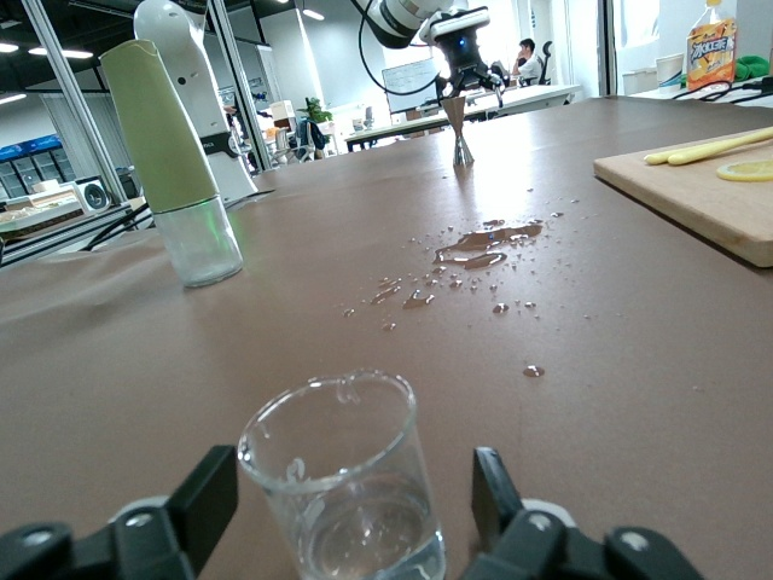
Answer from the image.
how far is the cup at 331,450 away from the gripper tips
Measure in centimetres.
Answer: 2.0cm
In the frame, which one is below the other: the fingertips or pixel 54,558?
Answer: pixel 54,558
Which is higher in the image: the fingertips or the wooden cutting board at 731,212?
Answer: the wooden cutting board at 731,212
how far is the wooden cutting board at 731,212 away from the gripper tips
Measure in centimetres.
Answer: 30.1cm
